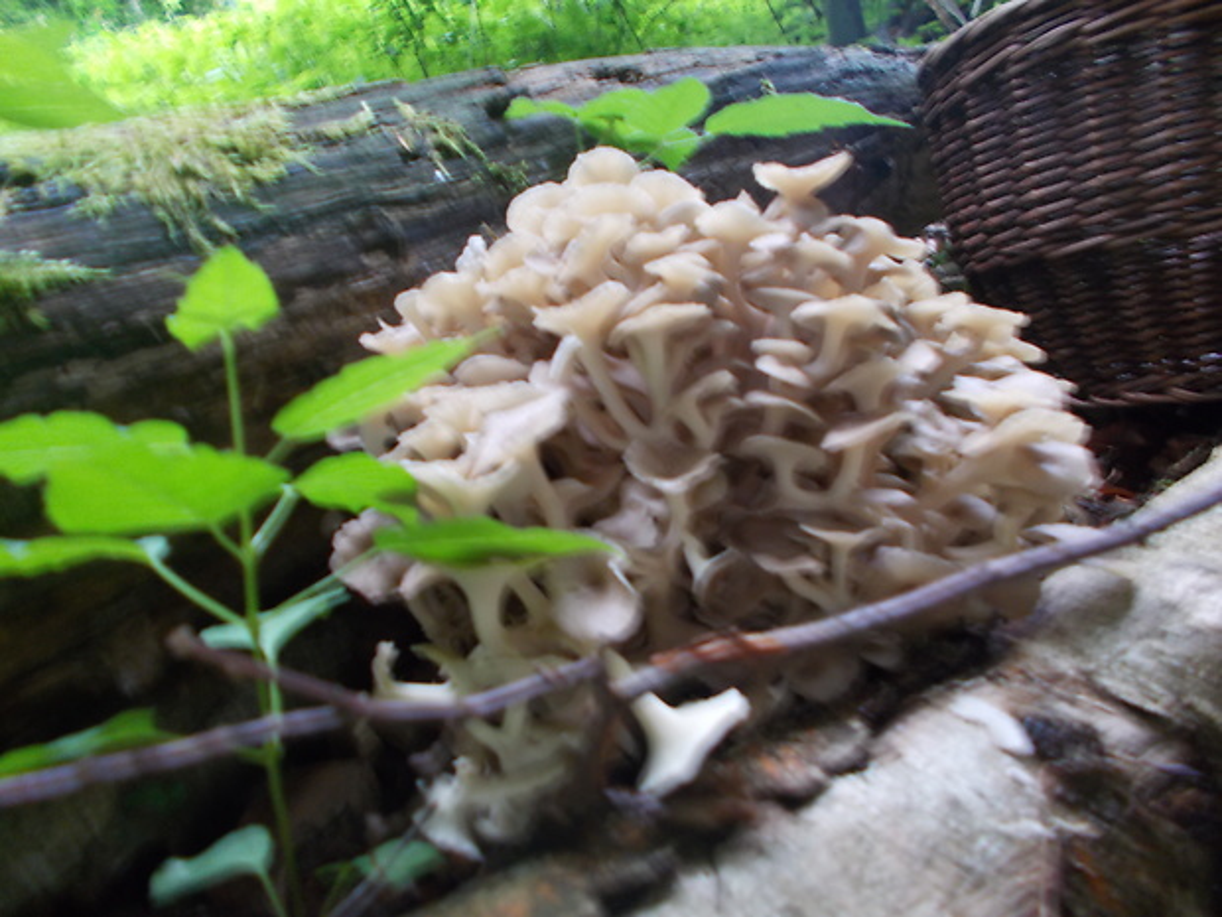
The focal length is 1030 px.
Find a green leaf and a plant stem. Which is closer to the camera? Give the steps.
Green leaf: at (156, 490), depth ≈ 26.4 cm
Plant stem: at (194, 594), depth ≈ 29.3 cm
Depths: 26.4 < 29.3
Closer: green leaf
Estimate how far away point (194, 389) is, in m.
0.428
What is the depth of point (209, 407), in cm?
43.4
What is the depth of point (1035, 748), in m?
0.315
